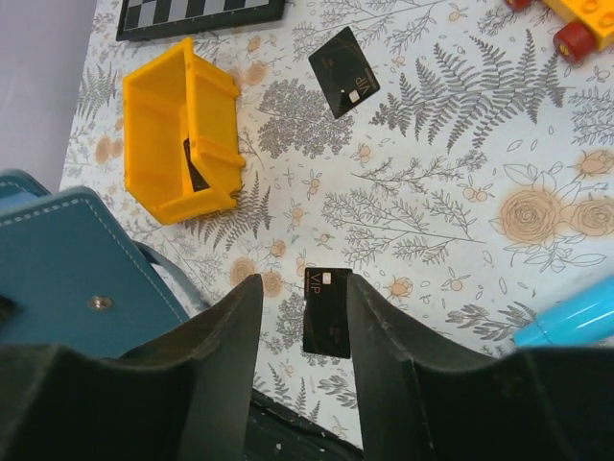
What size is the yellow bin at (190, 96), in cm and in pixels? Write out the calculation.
Real size ≈ 19.5 cm
Edge pixels: (182, 40), (185, 218)
Size in the image = √((185 - 182)² + (218 - 40)²) = 178 px
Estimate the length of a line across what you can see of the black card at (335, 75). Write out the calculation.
Real size ≈ 5.3 cm
Edge pixels: (319, 84), (365, 60)
Size in the image = √((365 - 319)² + (84 - 60)²) = 52 px
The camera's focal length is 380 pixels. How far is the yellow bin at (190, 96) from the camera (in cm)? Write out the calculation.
Depth = focal length × real size / size in the image = 380 × 19.5 / 178 = 41.6 cm
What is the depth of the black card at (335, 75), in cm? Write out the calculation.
Depth = focal length × real size / size in the image = 380 × 5.3 / 52 = 38.7 cm
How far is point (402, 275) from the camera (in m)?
0.34
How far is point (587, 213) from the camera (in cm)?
26.8
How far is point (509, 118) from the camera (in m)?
0.30
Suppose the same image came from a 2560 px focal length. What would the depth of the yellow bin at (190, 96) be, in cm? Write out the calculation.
Depth = focal length × real size / size in the image = 2560 × 19.5 / 178 = 280.4 cm
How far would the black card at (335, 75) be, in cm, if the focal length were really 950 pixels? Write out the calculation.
Depth = focal length × real size / size in the image = 950 × 5.3 / 52 = 96.8 cm
